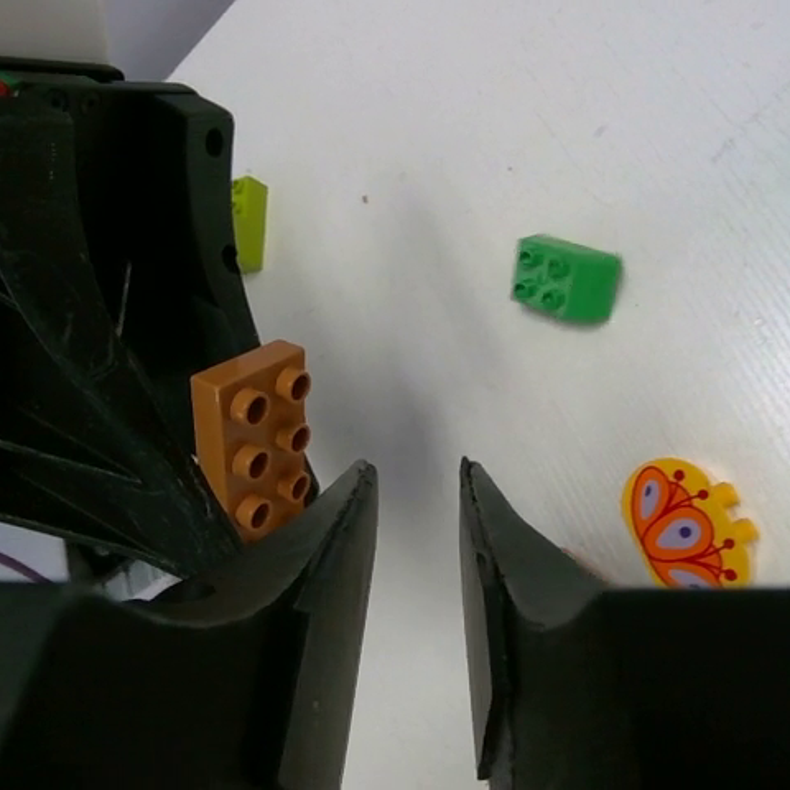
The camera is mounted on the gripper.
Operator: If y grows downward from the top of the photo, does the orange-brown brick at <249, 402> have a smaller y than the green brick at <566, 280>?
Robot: No
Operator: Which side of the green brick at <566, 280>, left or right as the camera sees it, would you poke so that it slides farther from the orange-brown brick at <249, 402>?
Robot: Left
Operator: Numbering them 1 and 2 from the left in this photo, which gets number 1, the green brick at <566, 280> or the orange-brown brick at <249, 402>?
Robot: The orange-brown brick
